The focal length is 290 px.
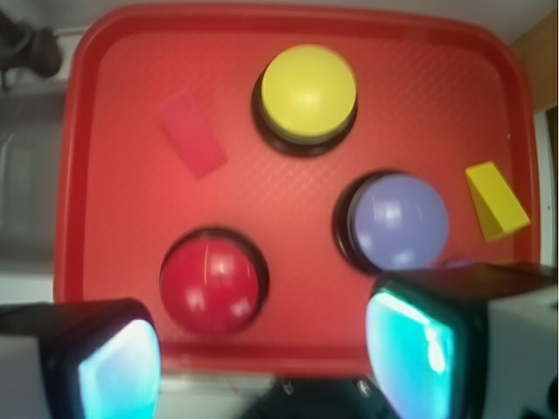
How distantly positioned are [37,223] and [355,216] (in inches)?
11.19

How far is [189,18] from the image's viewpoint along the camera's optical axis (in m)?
0.247

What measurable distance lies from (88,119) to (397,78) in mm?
279

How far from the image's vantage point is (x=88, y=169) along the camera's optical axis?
0.811 ft

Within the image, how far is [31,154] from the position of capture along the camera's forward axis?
0.263 metres

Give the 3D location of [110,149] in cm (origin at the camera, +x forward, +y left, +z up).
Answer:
(24.9, 13.7, 5.7)

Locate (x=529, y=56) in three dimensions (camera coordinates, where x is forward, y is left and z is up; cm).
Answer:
(23.7, -24.9, 14.9)

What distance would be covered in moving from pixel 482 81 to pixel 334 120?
17.2 cm

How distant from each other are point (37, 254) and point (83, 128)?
0.410ft

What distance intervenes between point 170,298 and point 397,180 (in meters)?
0.184

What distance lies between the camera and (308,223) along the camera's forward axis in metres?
0.241

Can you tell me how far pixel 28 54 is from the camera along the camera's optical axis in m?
0.228

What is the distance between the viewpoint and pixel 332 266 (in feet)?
0.785

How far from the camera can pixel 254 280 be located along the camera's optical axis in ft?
0.666

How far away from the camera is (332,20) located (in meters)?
0.244

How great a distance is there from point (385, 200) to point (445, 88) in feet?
0.450

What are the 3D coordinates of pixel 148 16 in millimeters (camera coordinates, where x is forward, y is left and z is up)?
(244, 105, 177)

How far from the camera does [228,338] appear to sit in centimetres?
23.5
